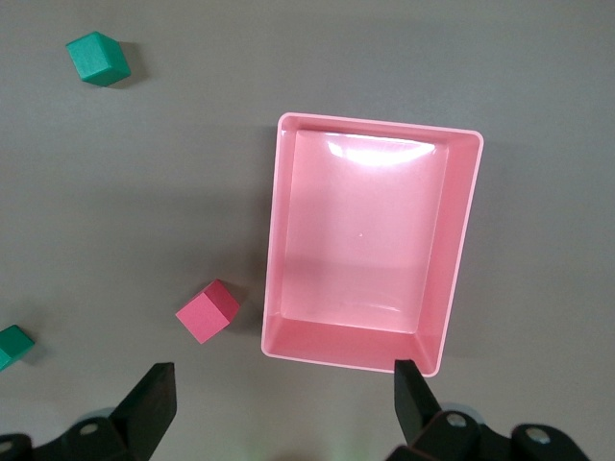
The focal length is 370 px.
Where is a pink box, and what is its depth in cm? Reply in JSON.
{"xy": [460, 241], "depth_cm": 45.3}
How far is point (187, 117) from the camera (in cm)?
54.7
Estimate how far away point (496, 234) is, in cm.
54.4
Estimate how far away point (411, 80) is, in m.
0.509
